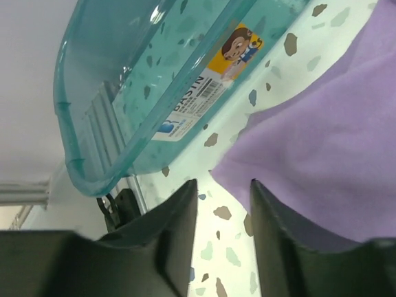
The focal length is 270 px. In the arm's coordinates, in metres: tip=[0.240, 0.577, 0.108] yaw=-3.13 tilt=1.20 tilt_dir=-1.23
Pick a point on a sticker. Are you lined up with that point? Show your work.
Sticker: pixel (206, 78)
Where the gripper would land if it went straight down: (292, 194)
Offset right in the image: about -0.042 m
Offset up in the image: about 0.089 m
Image right, in the arm's axes = (cos(yaw), sin(yaw)) = (cos(-3.13), sin(-3.13)) = (-1.000, -0.012)
Image up, in the arm's axes = (-sin(yaw), cos(yaw)) = (0.012, -1.000)
Move = offset right * image right + offset up * image up = -0.042 * (-1.000, -0.012) + 0.089 * (0.012, -1.000) = (0.043, -0.088) m
Goal = tip + move = (0.240, 0.577) + (0.043, -0.088) = (0.283, 0.489) m
Length of the move = sqrt(0.043^2 + (-0.088)^2) = 0.098 m
Lined up (within 0.02 m)? 0.098 >= 0.02, so no
